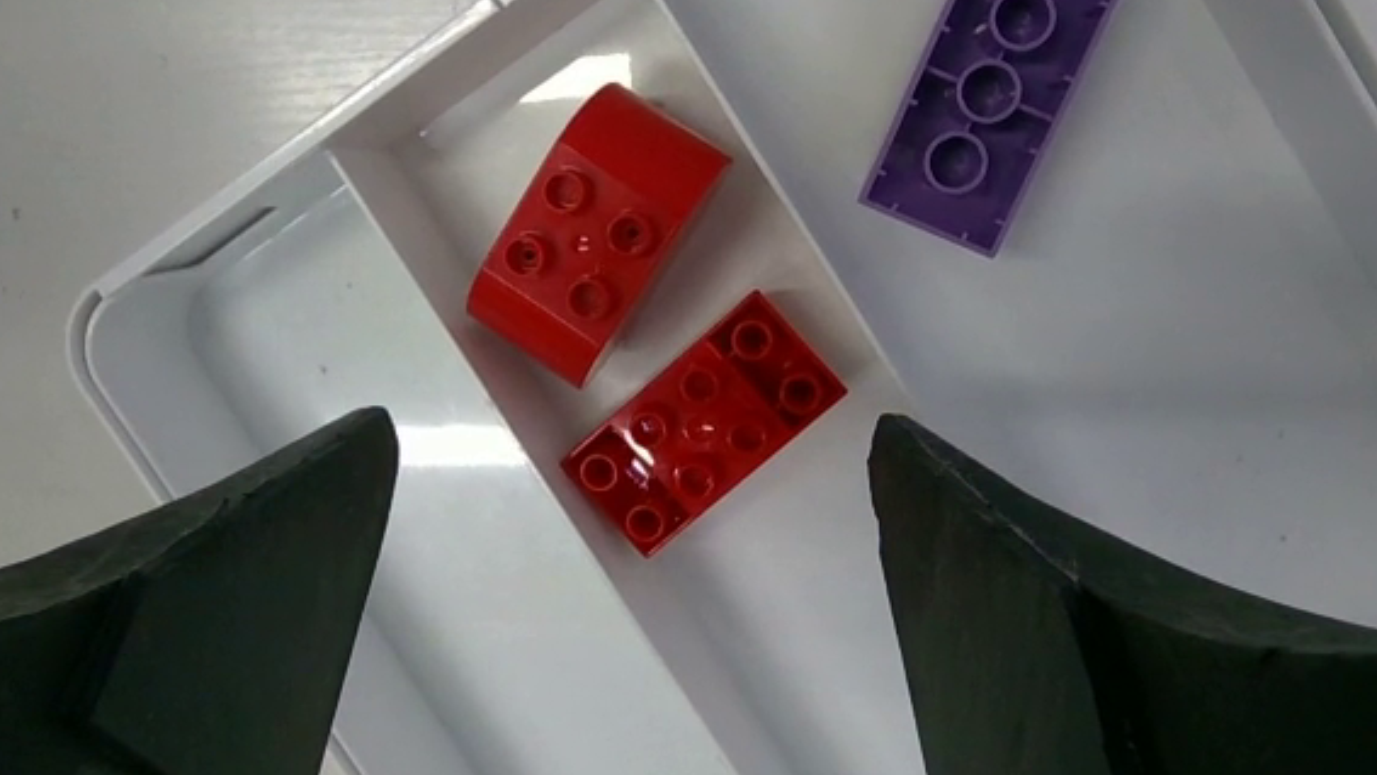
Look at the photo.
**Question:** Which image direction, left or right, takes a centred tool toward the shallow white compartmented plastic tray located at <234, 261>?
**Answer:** left

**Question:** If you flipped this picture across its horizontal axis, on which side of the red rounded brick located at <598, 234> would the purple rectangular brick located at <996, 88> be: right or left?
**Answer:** right

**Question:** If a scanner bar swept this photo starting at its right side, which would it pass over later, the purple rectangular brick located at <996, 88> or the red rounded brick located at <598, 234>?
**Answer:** the red rounded brick

